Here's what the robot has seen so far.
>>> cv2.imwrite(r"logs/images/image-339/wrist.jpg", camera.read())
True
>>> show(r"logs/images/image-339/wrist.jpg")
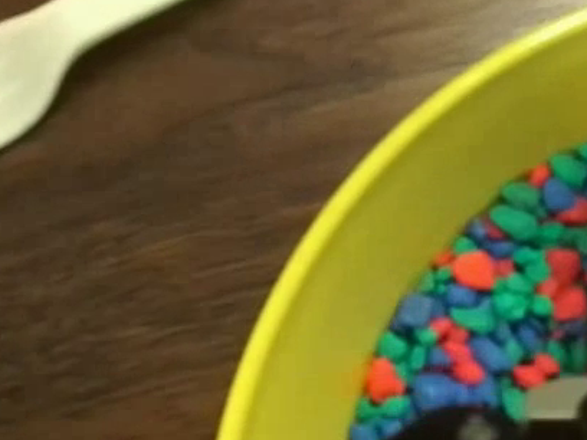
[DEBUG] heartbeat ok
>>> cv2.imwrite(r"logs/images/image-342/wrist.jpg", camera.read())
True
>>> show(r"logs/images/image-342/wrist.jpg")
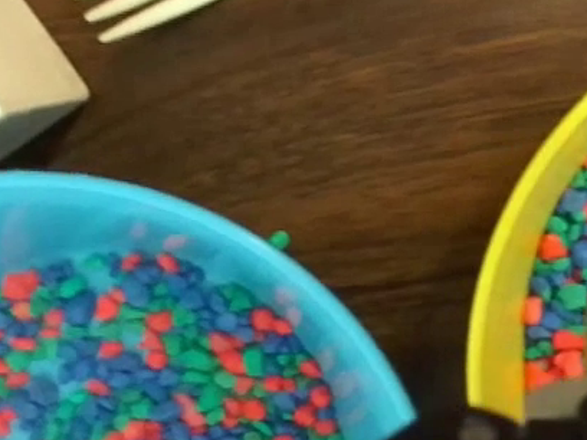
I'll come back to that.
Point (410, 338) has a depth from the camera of 30 cm.
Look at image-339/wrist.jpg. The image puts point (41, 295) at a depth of 23 cm.
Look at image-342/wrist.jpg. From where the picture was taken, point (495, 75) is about 28 cm away.
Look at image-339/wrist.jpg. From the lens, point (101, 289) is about 23 cm away.
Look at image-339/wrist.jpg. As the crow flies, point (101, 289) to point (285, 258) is 4 cm.
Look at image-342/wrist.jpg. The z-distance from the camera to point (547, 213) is 25 cm.
